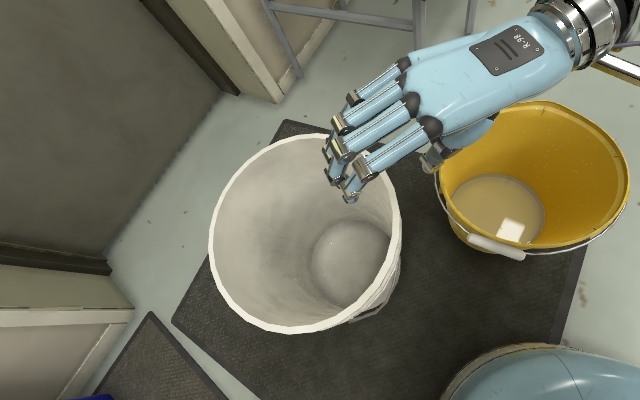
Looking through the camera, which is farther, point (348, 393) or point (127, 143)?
point (127, 143)

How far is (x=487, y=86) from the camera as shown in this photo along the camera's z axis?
0.20 meters

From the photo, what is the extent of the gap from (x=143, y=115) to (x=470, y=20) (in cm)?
117.1

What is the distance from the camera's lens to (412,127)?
211 millimetres

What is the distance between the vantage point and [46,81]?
2.606 feet

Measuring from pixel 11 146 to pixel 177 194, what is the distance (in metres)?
0.47

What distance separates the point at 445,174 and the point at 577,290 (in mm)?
398

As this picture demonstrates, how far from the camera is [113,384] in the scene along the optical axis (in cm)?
90.8

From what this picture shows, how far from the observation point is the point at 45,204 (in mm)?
912

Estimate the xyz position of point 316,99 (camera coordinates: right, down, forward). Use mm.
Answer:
(-13, -383, 1064)

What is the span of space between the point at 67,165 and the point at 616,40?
126.3 cm

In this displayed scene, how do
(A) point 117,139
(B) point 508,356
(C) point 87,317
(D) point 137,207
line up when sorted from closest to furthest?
(B) point 508,356, (C) point 87,317, (A) point 117,139, (D) point 137,207

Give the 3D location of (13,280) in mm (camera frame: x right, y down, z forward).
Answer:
(-853, 224, 778)

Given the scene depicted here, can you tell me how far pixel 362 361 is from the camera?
70.2 centimetres

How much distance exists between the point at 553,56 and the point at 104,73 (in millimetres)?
1139

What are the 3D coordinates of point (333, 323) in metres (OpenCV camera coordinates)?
(0.017, 0.157, 0.356)

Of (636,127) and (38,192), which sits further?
(38,192)

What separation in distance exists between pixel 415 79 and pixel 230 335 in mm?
869

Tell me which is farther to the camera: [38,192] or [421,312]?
[38,192]

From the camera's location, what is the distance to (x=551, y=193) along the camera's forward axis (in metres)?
0.63

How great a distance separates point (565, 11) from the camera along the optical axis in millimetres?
194

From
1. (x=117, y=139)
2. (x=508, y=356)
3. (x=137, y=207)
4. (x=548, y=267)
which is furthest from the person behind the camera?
(x=137, y=207)

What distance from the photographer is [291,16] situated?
1001 mm
